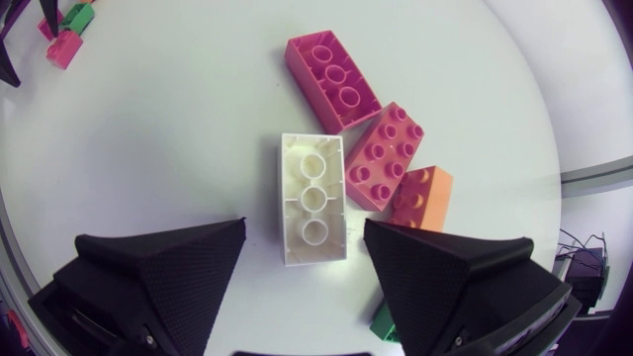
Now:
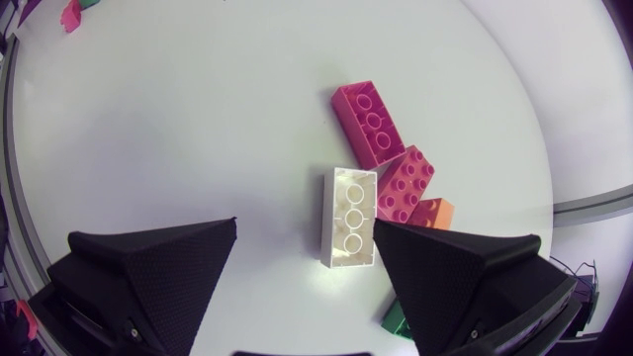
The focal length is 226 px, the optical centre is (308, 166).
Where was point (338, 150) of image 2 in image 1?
[298, 115]
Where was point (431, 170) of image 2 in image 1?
[419, 132]
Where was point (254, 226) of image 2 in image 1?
[197, 216]
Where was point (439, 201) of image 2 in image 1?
[432, 170]
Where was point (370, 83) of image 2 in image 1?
[329, 33]
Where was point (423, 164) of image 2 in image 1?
[408, 124]
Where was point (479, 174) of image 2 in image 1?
[478, 139]
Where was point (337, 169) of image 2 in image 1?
[286, 135]
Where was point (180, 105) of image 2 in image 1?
[120, 89]
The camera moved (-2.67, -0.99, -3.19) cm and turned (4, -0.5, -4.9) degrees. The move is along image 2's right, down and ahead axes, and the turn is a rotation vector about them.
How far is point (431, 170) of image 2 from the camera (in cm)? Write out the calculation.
Same point in image 1: (419, 132)
Lens distortion: too large to triangulate
Depth: about 16.3 cm
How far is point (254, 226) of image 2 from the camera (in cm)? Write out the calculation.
Same point in image 1: (197, 216)
Lens distortion: too large to triangulate
Depth: about 14.0 cm
